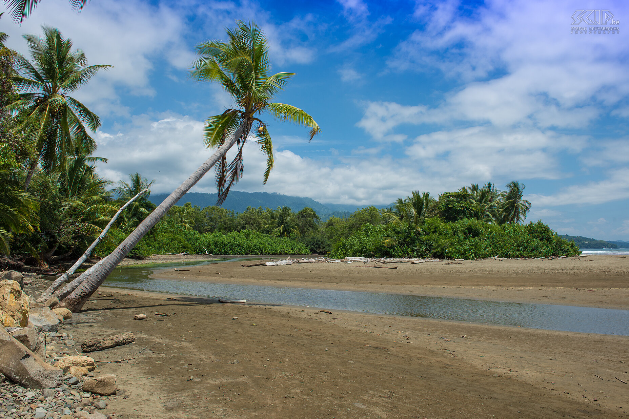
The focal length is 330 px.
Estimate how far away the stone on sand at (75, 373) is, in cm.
379.0
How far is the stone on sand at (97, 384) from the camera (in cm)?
357.0
